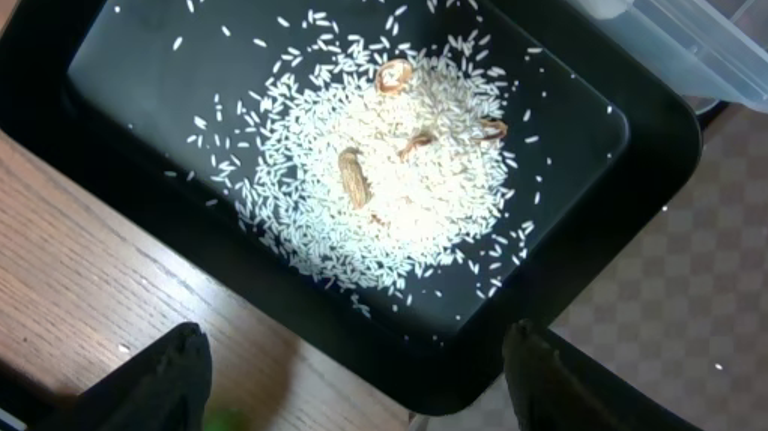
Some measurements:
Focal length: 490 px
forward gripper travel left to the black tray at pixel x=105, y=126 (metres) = 0.17
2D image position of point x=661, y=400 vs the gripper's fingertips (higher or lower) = lower
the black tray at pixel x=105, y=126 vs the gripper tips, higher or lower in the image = higher
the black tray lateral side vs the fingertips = left
